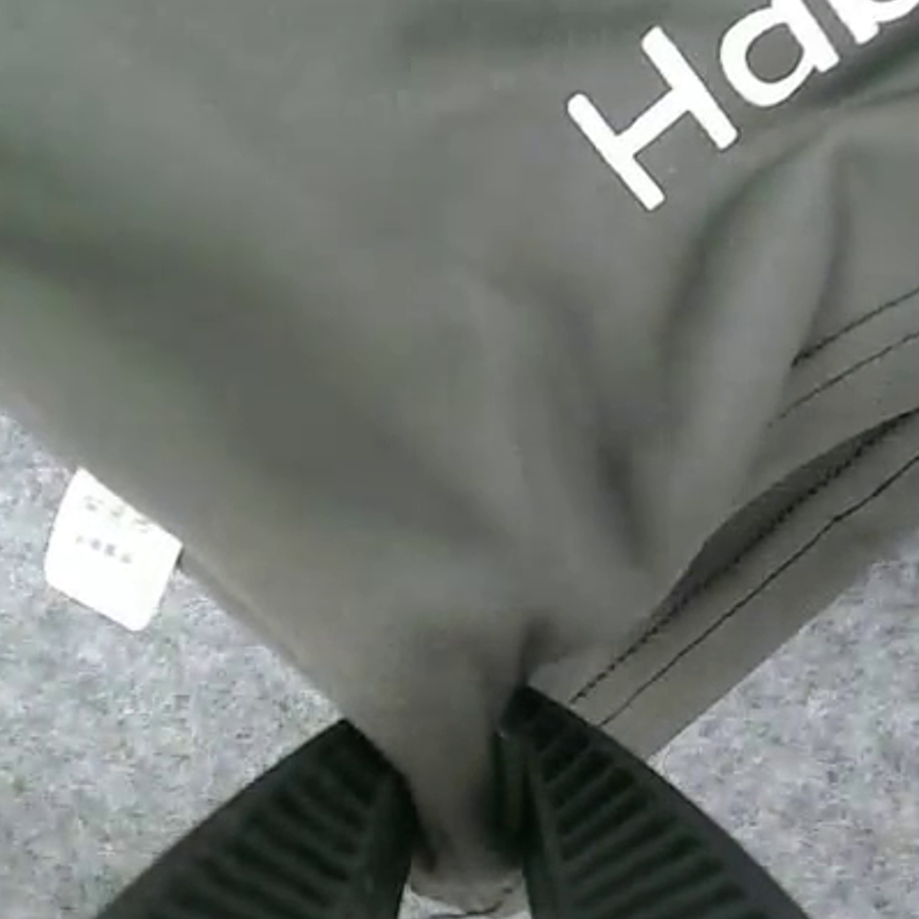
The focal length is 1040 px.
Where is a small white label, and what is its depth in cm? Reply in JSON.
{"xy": [107, 550], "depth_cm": 17.9}
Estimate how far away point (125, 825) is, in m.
0.20
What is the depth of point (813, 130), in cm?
14.5
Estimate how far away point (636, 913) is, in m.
0.09
